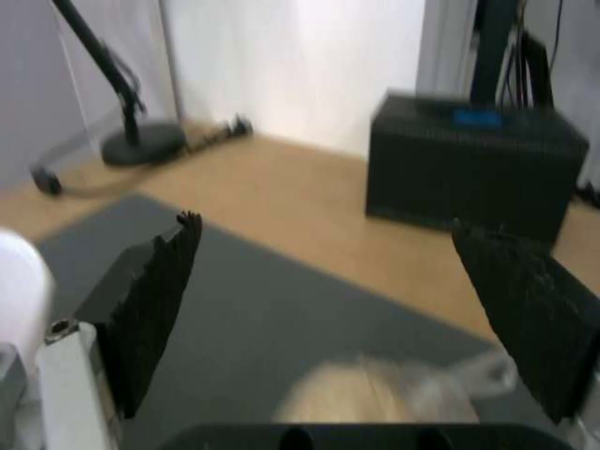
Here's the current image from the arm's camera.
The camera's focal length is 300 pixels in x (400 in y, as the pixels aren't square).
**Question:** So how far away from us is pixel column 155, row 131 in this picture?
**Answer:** around 58.1 centimeters

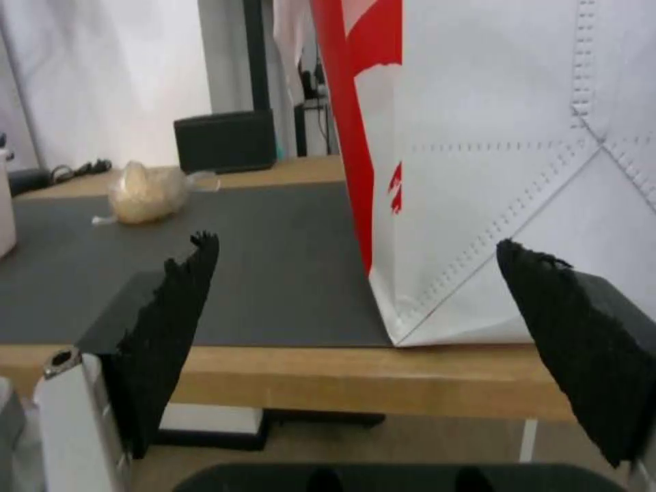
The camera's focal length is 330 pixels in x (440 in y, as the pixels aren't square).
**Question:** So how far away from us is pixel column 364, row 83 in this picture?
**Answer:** around 19.5 centimeters

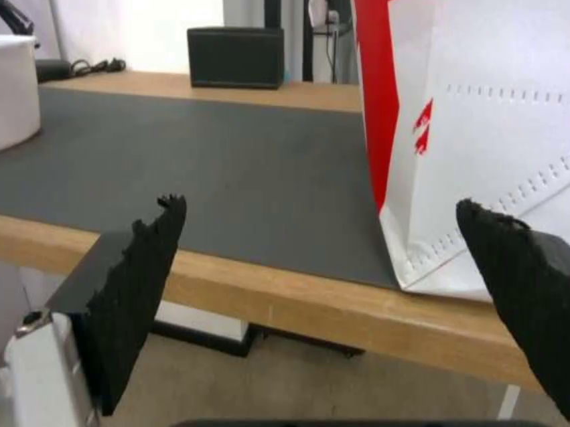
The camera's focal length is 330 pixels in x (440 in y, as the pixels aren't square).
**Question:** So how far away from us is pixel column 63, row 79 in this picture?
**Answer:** around 85.7 centimeters

